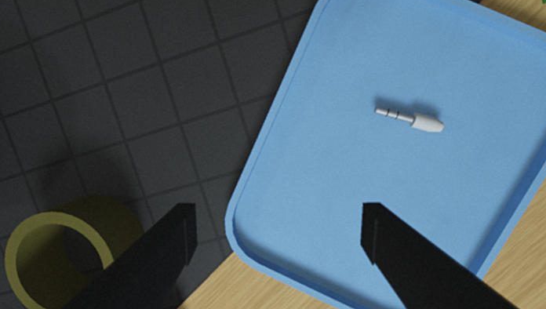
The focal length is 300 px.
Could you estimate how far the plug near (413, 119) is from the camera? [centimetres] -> Along the camera's viewing axis, the plug near (413, 119) is 23.0 cm out.
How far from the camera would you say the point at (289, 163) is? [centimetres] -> The depth of the point at (289, 163) is 25.3 cm.
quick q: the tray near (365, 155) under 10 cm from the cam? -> no
